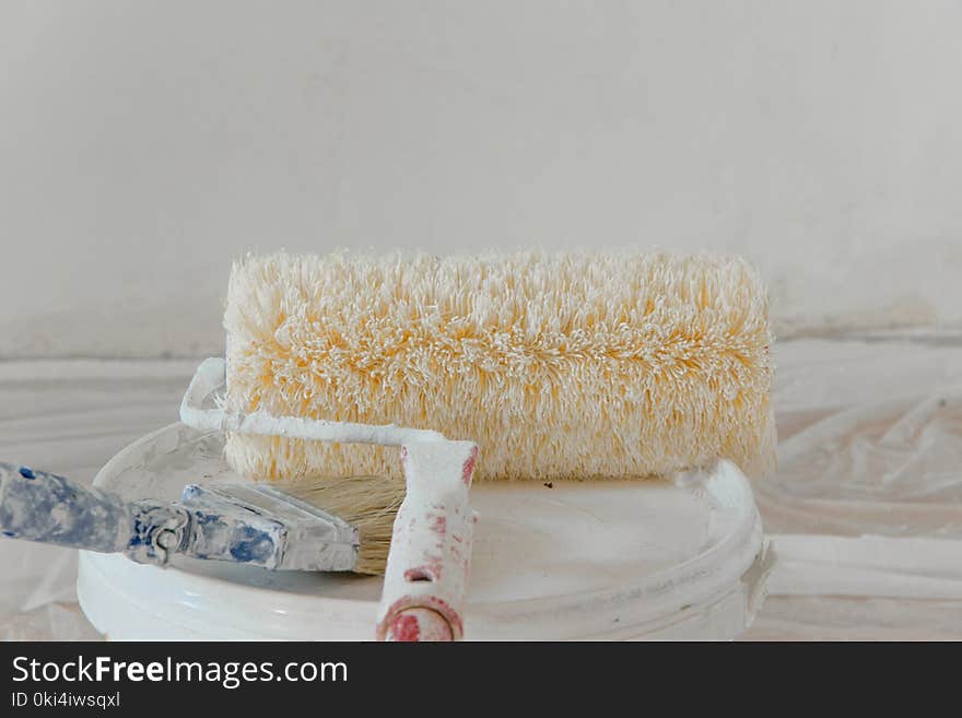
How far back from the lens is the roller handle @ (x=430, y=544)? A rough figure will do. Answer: 0.61 meters.
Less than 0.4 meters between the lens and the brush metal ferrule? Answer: Nope.
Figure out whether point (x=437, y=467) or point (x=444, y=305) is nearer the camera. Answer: Point (x=437, y=467).
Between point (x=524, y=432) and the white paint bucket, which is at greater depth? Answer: Point (x=524, y=432).
